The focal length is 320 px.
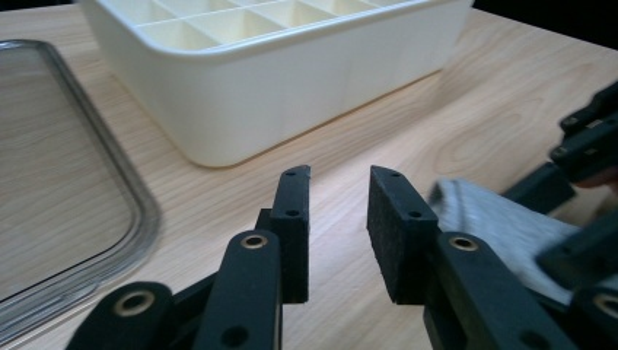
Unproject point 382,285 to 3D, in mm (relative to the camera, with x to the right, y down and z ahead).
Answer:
(34, 51, 148)

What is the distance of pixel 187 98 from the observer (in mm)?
157

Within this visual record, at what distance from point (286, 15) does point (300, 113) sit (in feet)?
0.539

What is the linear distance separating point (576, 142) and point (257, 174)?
172 mm

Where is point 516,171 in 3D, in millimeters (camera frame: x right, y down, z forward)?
(143, -3, 216)

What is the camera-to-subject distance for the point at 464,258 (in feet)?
0.212

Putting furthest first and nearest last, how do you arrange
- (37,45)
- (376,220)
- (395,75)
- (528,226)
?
(37,45)
(395,75)
(528,226)
(376,220)

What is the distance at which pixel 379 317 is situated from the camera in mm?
137

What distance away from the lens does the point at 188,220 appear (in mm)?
166

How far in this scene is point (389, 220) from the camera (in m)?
0.083

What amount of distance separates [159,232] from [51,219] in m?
0.055

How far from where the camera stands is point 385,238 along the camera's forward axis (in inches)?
3.43

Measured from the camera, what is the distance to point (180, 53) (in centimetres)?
14.0

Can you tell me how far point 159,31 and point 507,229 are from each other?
275mm

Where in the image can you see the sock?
(502, 225)

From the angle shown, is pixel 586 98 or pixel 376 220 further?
pixel 586 98

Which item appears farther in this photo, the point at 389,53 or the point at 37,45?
the point at 37,45

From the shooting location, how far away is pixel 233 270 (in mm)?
62
